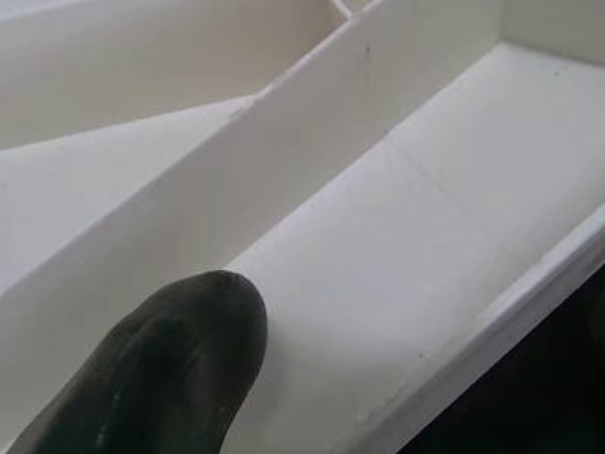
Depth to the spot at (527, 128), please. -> 0.134 m
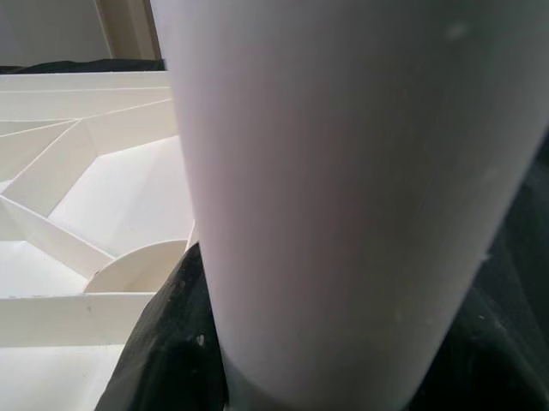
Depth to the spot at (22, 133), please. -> 0.254 m
